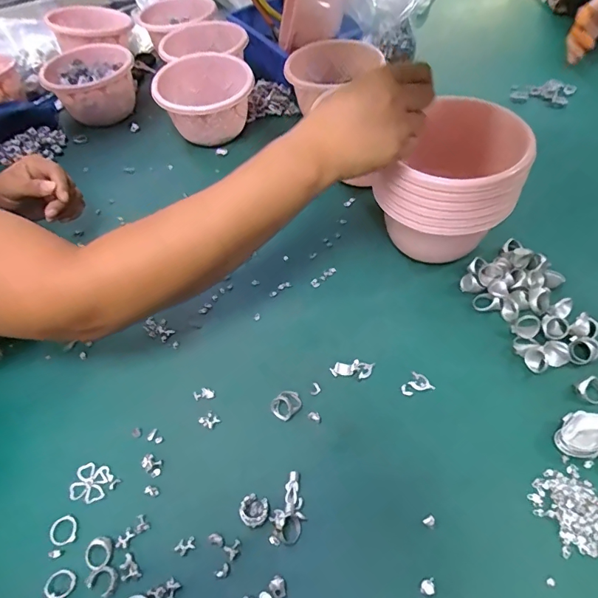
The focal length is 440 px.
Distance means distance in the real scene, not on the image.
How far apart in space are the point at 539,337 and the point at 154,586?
417mm

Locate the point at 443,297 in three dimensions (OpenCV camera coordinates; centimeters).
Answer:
(16.2, -0.2, 49.0)

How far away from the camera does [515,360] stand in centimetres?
43.9

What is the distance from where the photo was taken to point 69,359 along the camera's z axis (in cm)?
47.6

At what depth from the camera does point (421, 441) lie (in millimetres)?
401

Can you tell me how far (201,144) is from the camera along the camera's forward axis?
26.82 inches

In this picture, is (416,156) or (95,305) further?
(416,156)

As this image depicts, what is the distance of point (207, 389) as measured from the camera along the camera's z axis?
446 millimetres

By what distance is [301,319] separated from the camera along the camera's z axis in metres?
0.49

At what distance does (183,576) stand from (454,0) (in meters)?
1.09

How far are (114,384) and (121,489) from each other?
106mm

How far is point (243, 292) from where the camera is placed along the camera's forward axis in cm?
51.8

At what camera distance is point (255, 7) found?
0.85m

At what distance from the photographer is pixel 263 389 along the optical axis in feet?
1.46

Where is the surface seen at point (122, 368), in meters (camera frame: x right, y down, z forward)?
(-0.188, 0.074, 0.467)

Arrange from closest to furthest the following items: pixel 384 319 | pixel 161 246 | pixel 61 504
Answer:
pixel 161 246
pixel 61 504
pixel 384 319

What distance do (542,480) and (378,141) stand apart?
0.32 meters

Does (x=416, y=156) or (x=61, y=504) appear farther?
(x=416, y=156)

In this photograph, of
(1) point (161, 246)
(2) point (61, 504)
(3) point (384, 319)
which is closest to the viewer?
(1) point (161, 246)

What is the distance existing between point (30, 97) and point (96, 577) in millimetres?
782

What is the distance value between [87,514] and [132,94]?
25.19 inches

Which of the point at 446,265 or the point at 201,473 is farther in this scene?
the point at 446,265

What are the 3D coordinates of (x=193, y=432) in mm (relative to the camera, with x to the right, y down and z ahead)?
(-102, 129, 420)
